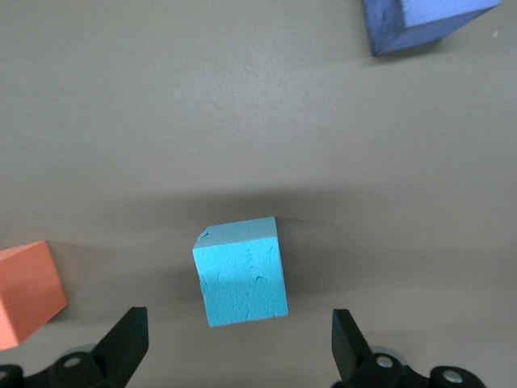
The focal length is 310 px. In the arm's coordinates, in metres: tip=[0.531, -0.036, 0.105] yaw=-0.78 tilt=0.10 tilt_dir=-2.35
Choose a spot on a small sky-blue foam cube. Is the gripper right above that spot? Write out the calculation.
Small sky-blue foam cube: at (237, 260)
Going straight down, the gripper lands at: (245, 275)
Offset right in the picture ≈ -0.005 m
Offset up in the picture ≈ 0.011 m
Picture right, in the arm's axes = (cos(yaw), sin(yaw)) = (cos(-0.78), sin(-0.78)) = (0.711, -0.703)
Picture up, in the arm's axes = (-sin(yaw), cos(yaw)) = (0.703, 0.711)
Move = offset right × picture right + offset up × picture up = -0.005 × (0.711, -0.703) + 0.011 × (0.703, 0.711) = (0.004, 0.011) m
New position = tip + move = (0.531, -0.036) + (0.004, 0.011) = (0.535, -0.025) m
Length of the move = √(0.004² + 0.011²) = 0.012 m
Lined up (within 0.02 m)? 0.012 < 0.02, so yes
